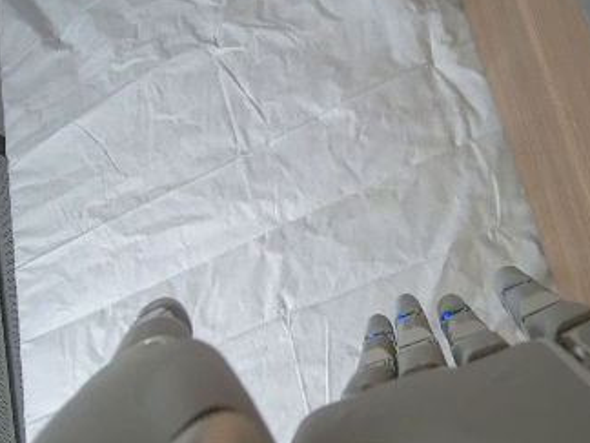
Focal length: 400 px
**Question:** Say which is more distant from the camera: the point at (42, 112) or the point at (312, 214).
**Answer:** point at (42, 112)

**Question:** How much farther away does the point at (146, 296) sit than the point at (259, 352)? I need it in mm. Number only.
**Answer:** 90

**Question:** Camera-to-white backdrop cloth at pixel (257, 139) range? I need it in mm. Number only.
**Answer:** 626

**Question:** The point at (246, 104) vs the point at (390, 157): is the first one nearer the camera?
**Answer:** No.

